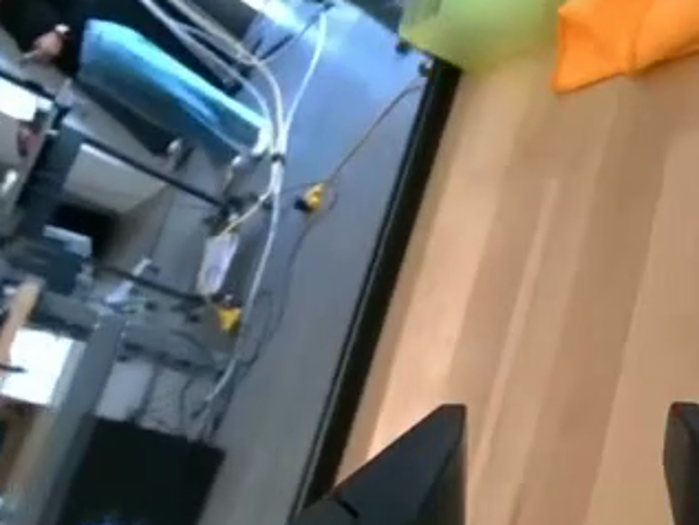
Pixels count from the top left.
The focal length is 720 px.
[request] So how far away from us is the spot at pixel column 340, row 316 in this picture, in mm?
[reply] 2423 mm
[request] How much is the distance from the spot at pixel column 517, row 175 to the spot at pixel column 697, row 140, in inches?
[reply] 5.7 in
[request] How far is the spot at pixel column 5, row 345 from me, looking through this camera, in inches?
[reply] 107.8 in
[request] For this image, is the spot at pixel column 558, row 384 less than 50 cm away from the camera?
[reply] yes
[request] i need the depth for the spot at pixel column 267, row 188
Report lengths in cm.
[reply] 340.0 cm
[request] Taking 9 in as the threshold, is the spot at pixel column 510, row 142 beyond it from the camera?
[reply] yes
